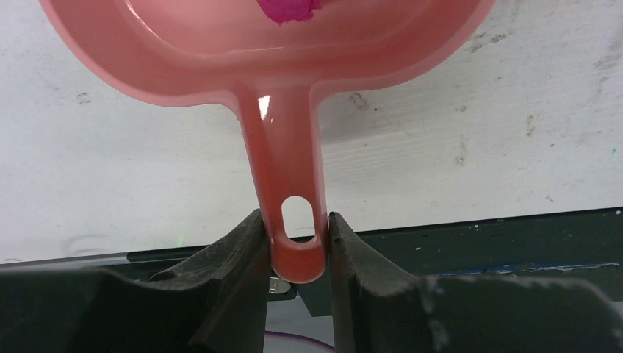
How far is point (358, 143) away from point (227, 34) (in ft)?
0.28

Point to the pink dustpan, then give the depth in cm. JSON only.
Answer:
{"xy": [279, 73], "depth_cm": 11.5}

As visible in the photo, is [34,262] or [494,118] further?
[34,262]

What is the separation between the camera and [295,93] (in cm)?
11.3

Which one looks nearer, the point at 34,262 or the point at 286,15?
the point at 286,15

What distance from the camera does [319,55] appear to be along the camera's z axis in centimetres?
12.2

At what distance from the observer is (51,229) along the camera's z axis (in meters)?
0.26

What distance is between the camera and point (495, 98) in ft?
0.51

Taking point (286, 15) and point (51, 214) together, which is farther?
point (51, 214)

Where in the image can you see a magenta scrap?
(290,9)

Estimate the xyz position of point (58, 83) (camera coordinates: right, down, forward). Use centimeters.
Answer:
(-12.8, -4.9, 16.0)

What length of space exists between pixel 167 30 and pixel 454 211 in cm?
19.5

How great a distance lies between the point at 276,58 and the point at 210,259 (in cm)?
7.8

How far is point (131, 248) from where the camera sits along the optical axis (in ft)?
0.88

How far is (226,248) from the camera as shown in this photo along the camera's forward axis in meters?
0.10

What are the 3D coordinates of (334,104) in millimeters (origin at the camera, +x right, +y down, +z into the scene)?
(13, -39, 161)

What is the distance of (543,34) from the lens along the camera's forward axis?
0.433 ft

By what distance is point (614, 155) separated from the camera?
0.17 meters

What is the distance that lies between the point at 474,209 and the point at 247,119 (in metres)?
0.17
